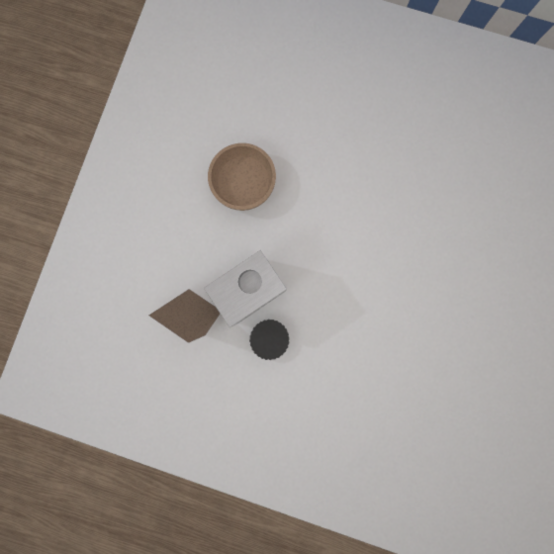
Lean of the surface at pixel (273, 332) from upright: 90°
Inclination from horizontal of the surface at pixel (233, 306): 0°
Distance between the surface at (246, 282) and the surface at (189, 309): 85 mm
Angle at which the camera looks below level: 85°
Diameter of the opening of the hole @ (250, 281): 27 mm
